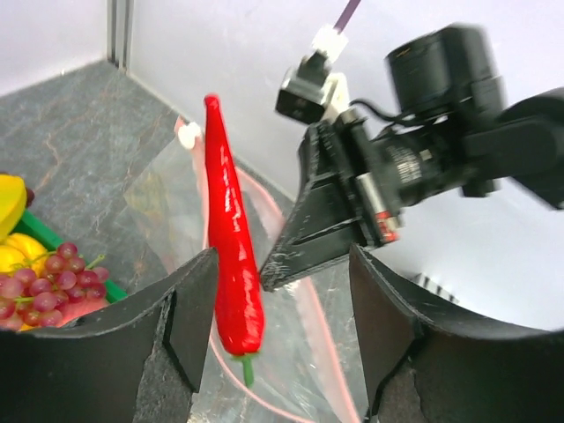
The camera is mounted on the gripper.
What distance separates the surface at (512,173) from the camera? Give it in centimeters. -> Its depth is about 22.2 centimeters.
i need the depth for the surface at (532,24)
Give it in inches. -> About 14.9 inches.
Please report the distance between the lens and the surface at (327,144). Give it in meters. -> Roughly 0.246 meters from the viewpoint.
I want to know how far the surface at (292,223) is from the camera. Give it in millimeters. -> Roughly 243 millimeters.
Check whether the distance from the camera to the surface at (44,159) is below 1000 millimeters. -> Yes.
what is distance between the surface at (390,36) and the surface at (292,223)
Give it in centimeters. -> It comes to 33.7 centimeters.
